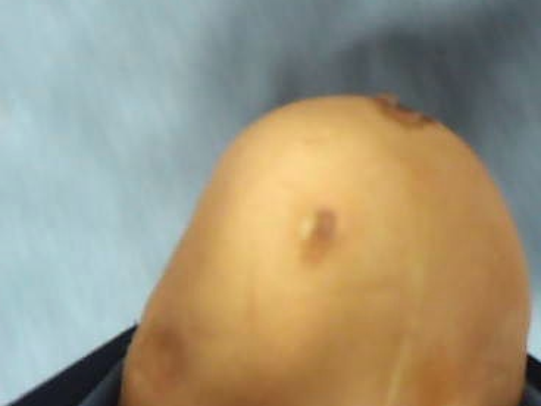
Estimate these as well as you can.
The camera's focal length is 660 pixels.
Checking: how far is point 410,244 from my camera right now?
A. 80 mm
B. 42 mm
A
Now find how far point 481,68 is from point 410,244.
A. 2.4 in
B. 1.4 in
A
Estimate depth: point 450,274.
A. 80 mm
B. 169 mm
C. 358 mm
A
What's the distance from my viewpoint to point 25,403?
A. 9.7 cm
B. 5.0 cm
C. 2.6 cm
A
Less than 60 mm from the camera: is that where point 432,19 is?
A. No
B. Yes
A
